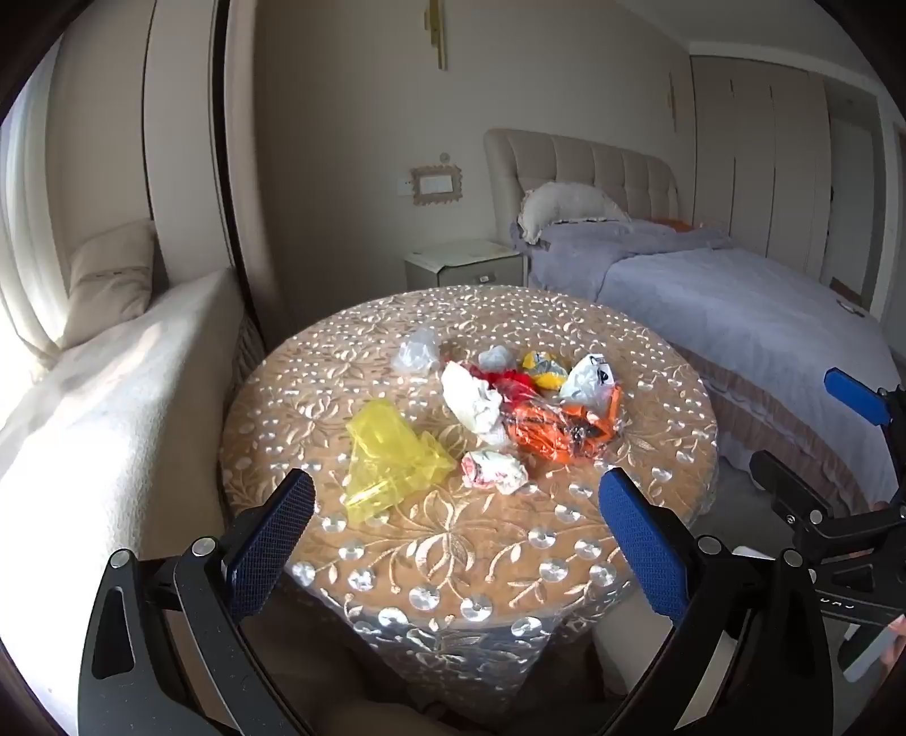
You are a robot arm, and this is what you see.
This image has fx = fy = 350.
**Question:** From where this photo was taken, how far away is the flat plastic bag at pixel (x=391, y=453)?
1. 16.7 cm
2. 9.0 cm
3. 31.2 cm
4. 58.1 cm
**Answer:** 3.

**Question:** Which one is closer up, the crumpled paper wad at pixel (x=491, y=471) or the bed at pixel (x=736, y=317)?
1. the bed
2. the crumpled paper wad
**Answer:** 2.

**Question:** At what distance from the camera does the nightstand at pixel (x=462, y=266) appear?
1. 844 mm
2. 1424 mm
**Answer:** 2.

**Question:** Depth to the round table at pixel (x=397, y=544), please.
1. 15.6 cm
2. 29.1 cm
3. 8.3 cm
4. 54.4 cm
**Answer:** 2.

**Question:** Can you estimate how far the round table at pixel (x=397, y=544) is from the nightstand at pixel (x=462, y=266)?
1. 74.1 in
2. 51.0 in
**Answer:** 2.

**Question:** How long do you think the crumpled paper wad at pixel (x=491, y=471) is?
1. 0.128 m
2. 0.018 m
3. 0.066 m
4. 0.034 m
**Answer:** 3.

